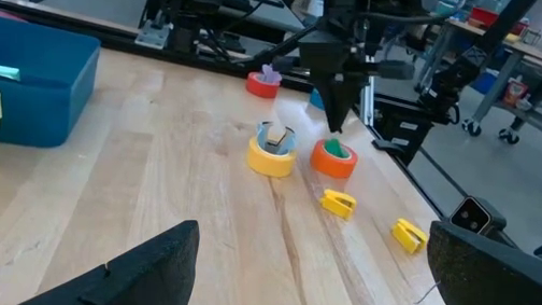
How far would my fingertips travel in a straight line to get to the yellow tape at (272, 160)?
Answer: 31.0 cm
